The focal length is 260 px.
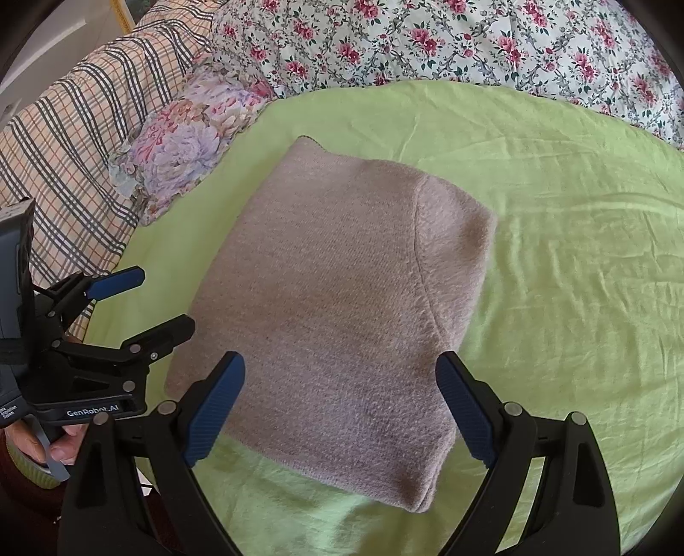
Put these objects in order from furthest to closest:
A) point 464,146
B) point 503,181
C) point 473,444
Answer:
point 464,146 > point 503,181 > point 473,444

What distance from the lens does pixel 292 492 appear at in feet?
0.469

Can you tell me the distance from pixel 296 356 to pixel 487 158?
31.6 centimetres

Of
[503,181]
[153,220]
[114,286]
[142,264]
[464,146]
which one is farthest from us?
[153,220]

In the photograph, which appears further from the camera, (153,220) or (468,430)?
(153,220)

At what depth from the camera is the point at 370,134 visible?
352 mm

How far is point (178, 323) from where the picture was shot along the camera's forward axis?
14.2cm

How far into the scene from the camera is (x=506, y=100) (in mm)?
272

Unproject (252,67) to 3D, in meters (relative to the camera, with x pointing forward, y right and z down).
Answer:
(0.458, -0.216, -0.527)

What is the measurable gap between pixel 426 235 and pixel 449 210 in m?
0.041

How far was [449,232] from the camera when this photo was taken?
0.199m

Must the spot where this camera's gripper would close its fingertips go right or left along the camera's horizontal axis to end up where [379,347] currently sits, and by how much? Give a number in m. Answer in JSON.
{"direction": "right", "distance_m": 0.022}

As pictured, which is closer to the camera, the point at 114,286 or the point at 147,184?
the point at 114,286

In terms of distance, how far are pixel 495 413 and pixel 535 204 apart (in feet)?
0.868

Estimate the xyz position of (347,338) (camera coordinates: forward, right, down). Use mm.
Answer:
(153, 5, 34)

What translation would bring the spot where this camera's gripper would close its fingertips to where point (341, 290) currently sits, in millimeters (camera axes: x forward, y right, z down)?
(43, 0, -31)

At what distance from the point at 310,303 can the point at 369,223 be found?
0.082 m

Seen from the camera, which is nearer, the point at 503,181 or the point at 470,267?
the point at 470,267

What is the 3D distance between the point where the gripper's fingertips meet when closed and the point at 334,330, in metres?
0.029

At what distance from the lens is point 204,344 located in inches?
7.16

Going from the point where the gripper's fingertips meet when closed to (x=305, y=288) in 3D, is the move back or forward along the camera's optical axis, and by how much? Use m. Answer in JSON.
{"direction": "forward", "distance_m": 0.049}

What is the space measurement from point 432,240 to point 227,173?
435 millimetres

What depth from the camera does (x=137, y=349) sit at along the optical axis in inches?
4.36

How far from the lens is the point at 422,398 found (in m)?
0.126

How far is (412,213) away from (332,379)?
0.459ft

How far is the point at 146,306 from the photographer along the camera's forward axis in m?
0.306

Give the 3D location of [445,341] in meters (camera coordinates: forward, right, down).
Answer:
(0.143, 0.062, 0.035)
